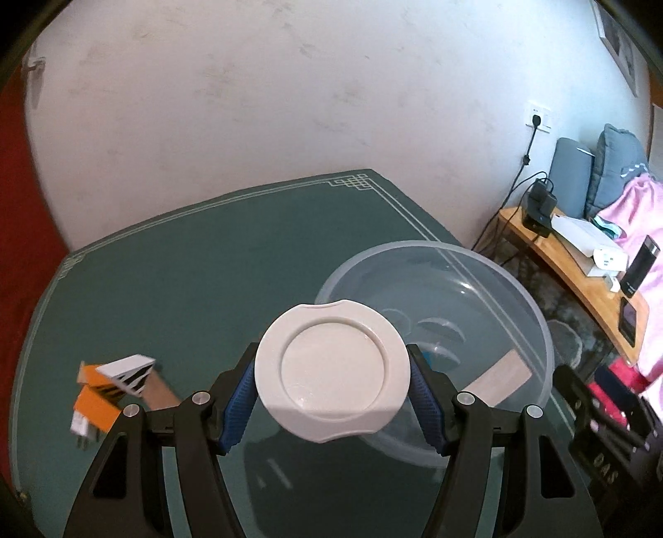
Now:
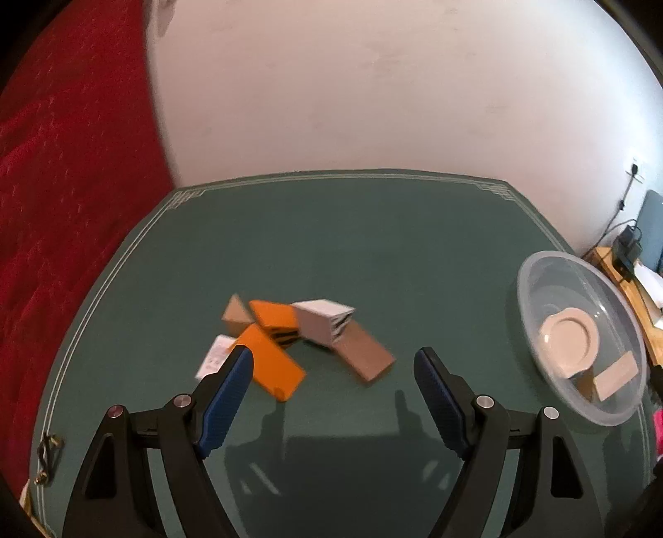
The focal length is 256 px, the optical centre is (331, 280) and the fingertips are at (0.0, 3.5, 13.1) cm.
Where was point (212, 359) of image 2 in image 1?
[74, 418]
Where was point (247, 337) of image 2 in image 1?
[81, 398]
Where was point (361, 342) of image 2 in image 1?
[158, 390]
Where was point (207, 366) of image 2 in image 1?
[71, 423]
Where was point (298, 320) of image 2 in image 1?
[107, 379]
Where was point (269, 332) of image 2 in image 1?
[97, 390]
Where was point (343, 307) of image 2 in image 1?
[146, 360]
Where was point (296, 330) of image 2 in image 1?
[113, 385]
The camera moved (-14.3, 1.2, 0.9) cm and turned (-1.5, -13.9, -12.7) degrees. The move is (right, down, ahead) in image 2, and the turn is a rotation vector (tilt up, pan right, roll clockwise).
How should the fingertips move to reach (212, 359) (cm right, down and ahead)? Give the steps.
Same point in image 1: (74, 418)
Lens distortion: too large to triangulate
Depth ≈ 17.5 cm
Right of the camera ≈ -9.1 cm
Down from the camera ≈ 6.1 cm
From the fingertips = (right, down, depth) - fingertips = (-9.1, 6.1, 17.5) - (0.0, 3.5, 13.1) = (-9.1, 2.6, 4.4) cm
If I closed now, would that point be between the fingertips? no
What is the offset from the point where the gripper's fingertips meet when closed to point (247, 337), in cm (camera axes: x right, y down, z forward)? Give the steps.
Same point in image 1: (81, 398)
Lens distortion: too large to triangulate
Depth ≈ 16.9 cm
Right of the camera ≈ -5.9 cm
Down from the camera ≈ 4.0 cm
From the fingertips = (right, down, depth) - fingertips = (-5.9, 4.0, 16.9) - (0.0, 3.5, 13.1) = (-5.9, 0.5, 3.8) cm
If I closed now, would that point be between the fingertips? no
